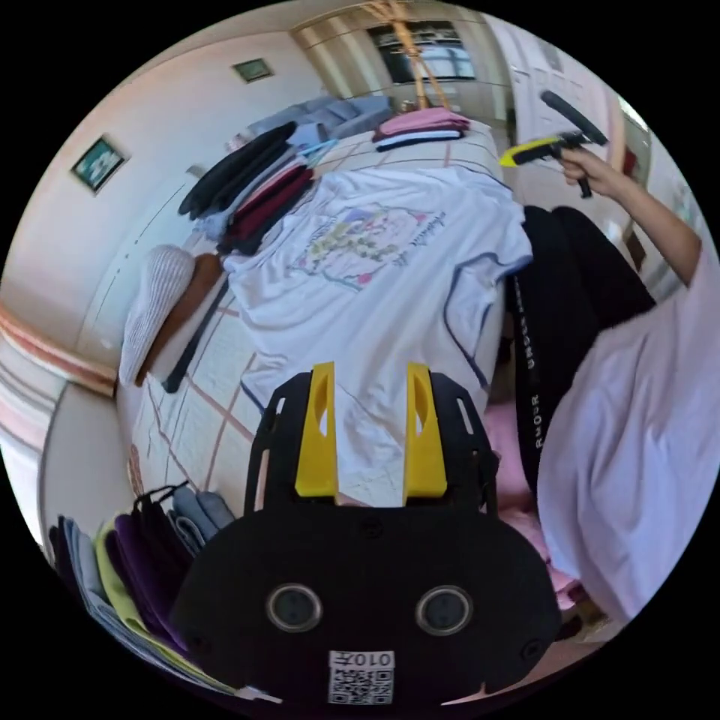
Farther one, the spot at (416, 462) or the spot at (355, 441)? Answer in a sentence.
Between the spot at (416, 462) and the spot at (355, 441), the one lying at greater depth is the spot at (355, 441).

How far off is the spot at (410, 255) from whoever took this picture? Report lengths in cm. Answer in a sentence.
The range from the camera to the spot at (410, 255) is 29.5 cm.

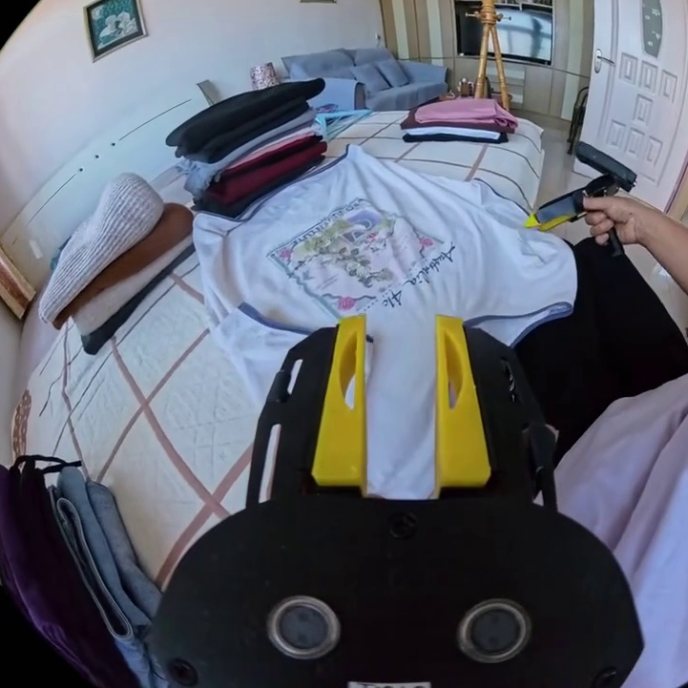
Farther one, the spot at (211, 250) or the spot at (455, 150)? Answer in a sentence.
Between the spot at (211, 250) and the spot at (455, 150), the one lying at greater depth is the spot at (455, 150).

How far off is the spot at (525, 285) from whoever took this picture? Report lengths in cm. Answer in a sentence.
The range from the camera to the spot at (525, 285) is 32.3 cm.

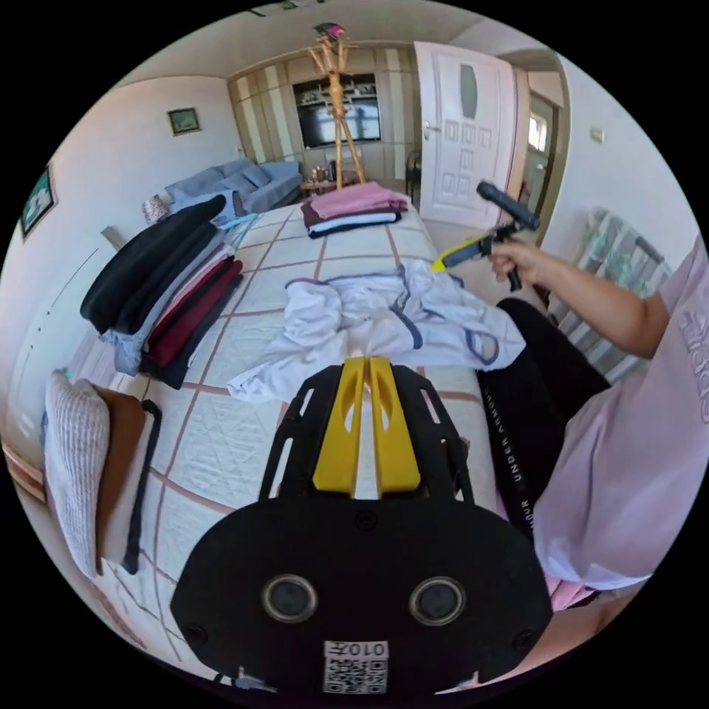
Farther one, the spot at (345, 271) or the spot at (369, 223)? Answer in a sentence.
Between the spot at (345, 271) and the spot at (369, 223), the one lying at greater depth is the spot at (369, 223).

How far off is the spot at (215, 307) from whoever took this picture? Report lengths in cm. Answer in a sentence.
The range from the camera to the spot at (215, 307) is 42.6 cm.

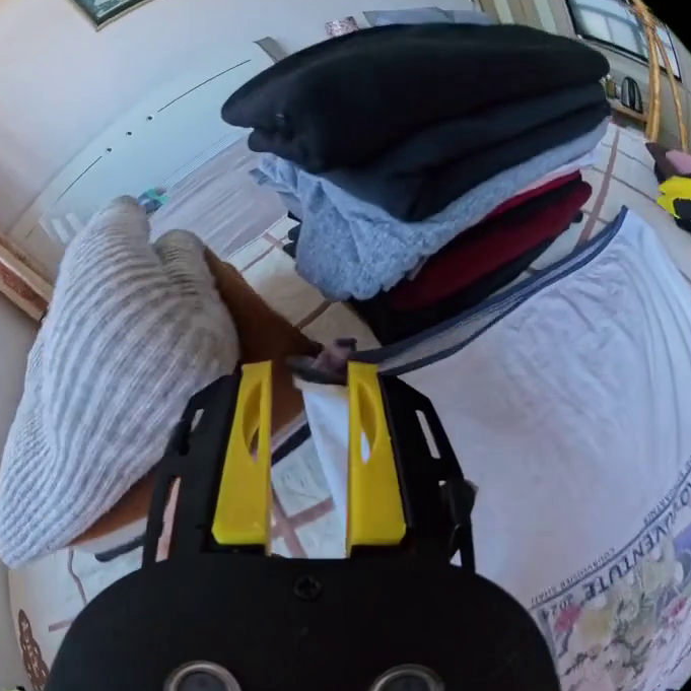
Farther one, the spot at (382, 474) or the spot at (474, 354)? Answer in a sentence.
Between the spot at (382, 474) and the spot at (474, 354), the one lying at greater depth is the spot at (474, 354).

How far off is the spot at (547, 414) from whoever took this picture? Report lengths in cm. Answer in a sentence.
The range from the camera to the spot at (547, 414) is 18.4 cm.

